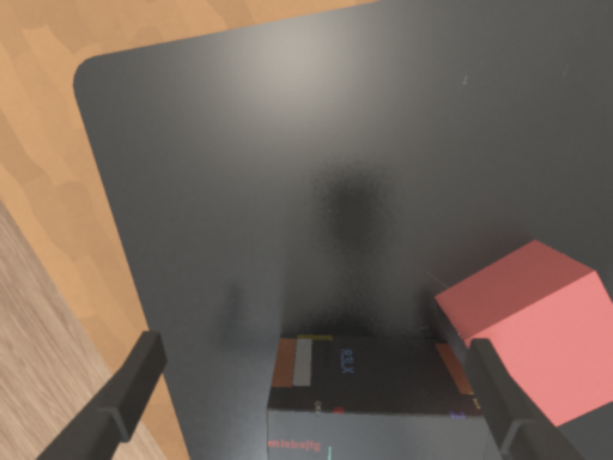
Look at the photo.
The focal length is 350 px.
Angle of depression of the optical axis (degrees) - 74 deg
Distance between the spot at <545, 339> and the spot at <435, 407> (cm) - 6.3 cm
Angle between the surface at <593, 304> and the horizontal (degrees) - 0 deg
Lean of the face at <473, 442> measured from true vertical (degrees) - 90 deg
